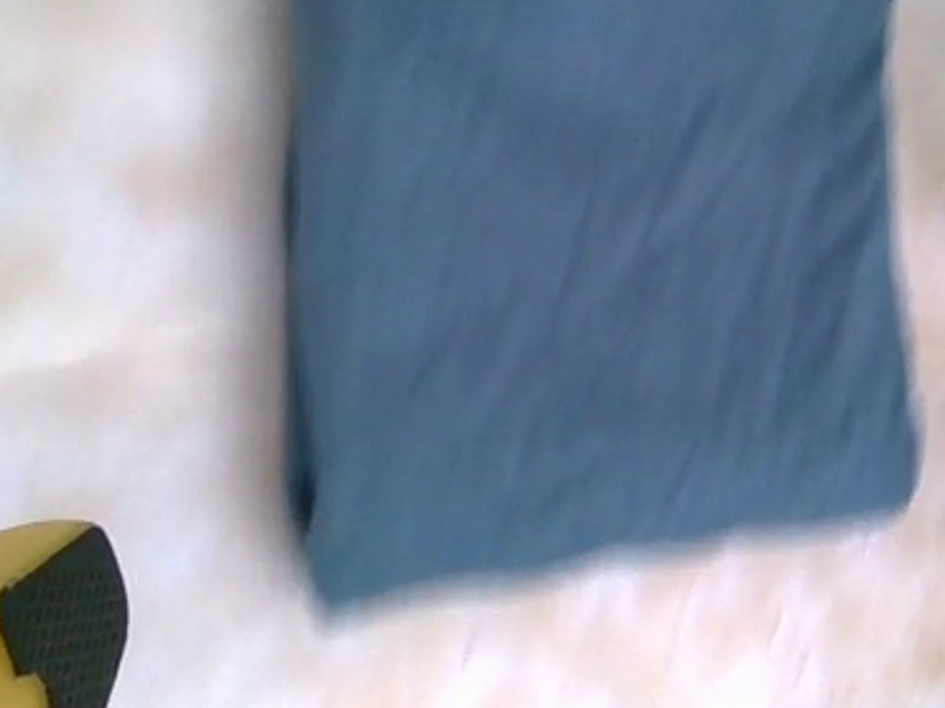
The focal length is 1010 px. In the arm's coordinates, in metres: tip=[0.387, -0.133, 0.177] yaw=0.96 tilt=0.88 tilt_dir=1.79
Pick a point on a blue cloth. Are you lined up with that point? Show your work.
Blue cloth: pixel (594, 319)
Where the gripper would land if lowered vertically: (133, 454)
Error right in the image ~ 0.108 m
Error up in the image ~ 0.033 m
Image right, in the arm's axes = (cos(yaw), sin(yaw)) = (cos(0.96), sin(0.96)) = (0.574, 0.819)
Image up, in the arm's axes = (-sin(yaw), cos(yaw)) = (-0.819, 0.574)
Move = error right * image right + error up * image up = 0.108 * (0.574, 0.819) + 0.033 * (-0.819, 0.574) = (0.035, 0.107) m
New position = tip + move = (0.387, -0.133) + (0.035, 0.107) = (0.422, -0.026) m
Length of the move = sqrt(0.035**2 + 0.107**2) = 0.113 m
Lined up (within 0.02 m)? 0.113 >= 0.02, so no
